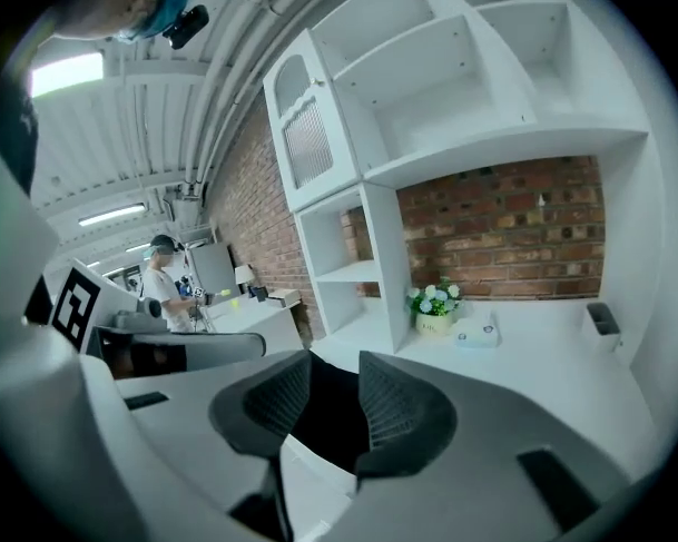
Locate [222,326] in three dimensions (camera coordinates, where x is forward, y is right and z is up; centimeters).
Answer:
(104.2, -84.6, -40.5)

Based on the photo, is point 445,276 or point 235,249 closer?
point 445,276

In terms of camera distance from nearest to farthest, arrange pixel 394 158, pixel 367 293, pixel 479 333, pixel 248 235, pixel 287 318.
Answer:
pixel 479 333, pixel 394 158, pixel 367 293, pixel 287 318, pixel 248 235

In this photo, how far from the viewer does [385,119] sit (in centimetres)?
47.0

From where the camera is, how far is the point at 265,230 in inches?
53.84

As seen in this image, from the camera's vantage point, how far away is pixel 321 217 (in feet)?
2.106

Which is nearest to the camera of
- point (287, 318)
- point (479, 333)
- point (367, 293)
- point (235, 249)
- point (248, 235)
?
point (479, 333)

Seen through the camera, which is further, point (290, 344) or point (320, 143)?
point (290, 344)

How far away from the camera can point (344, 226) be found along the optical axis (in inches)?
32.80

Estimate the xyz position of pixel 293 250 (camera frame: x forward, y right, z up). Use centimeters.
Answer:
(118.9, -33.2, 14.6)

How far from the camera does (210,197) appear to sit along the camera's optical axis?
2325mm

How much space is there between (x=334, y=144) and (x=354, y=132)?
0.070m

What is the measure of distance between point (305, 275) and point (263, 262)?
641 mm

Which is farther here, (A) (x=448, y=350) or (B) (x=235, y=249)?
(B) (x=235, y=249)

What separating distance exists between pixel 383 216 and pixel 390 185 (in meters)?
0.121

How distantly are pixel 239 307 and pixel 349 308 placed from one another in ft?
3.891

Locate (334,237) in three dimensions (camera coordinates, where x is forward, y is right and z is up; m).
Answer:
(0.692, -0.019, 0.140)

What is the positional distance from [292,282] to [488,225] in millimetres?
1267

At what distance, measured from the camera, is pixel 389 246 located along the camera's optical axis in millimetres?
467

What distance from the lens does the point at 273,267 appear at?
1.461 metres

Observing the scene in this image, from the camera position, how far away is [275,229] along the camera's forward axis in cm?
126.0

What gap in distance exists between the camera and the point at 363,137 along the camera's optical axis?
1.320 feet

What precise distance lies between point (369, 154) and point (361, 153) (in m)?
0.043
